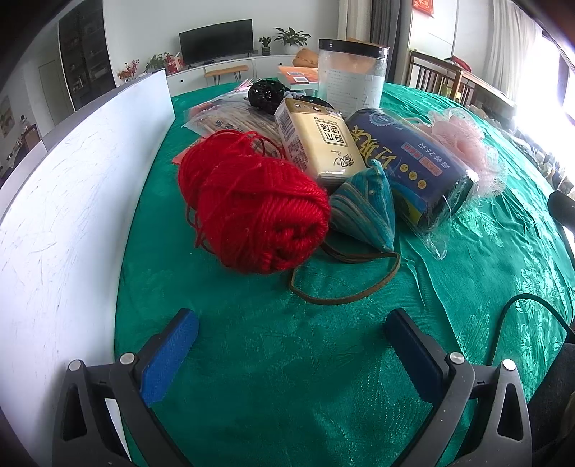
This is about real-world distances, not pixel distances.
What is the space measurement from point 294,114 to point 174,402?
0.656ft

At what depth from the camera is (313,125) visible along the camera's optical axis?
0.470ft

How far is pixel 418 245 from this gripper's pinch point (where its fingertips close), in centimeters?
10.3

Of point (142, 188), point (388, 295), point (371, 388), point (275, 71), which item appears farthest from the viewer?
point (275, 71)

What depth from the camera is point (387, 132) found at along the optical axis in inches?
5.78

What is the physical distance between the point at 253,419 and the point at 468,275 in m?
0.175

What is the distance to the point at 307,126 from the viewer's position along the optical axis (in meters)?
0.140

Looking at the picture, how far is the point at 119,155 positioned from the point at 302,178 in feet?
0.558

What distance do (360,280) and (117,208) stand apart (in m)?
0.193

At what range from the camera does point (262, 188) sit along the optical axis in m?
0.092

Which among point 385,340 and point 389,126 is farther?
point 389,126

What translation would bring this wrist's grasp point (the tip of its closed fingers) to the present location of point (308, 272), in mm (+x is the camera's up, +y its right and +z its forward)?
(19, 11, 4)

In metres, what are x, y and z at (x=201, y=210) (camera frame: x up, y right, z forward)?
(0.019, -0.046, 0.107)

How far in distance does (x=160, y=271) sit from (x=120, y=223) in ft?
0.205

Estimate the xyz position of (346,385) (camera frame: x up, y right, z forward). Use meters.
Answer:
(-0.071, 0.028, 0.095)

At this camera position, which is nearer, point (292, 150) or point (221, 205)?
point (221, 205)

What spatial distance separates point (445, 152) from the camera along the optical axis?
0.406ft

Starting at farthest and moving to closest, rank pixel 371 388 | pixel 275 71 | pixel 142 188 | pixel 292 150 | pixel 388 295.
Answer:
1. pixel 275 71
2. pixel 142 188
3. pixel 292 150
4. pixel 388 295
5. pixel 371 388

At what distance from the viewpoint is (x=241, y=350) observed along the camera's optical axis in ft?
0.349

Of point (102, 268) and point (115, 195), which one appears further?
point (115, 195)

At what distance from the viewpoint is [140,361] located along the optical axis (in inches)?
2.44

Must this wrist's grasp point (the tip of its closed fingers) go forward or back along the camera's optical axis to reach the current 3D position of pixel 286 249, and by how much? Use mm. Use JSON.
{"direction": "back", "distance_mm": 28}

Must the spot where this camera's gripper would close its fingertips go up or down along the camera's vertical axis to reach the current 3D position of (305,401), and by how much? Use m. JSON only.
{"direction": "down", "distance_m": 0.042}

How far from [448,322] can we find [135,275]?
21.7 cm

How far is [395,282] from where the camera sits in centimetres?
12.9

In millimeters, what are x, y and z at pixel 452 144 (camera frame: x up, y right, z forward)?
(87, 138, 136)

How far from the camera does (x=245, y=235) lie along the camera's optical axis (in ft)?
0.302
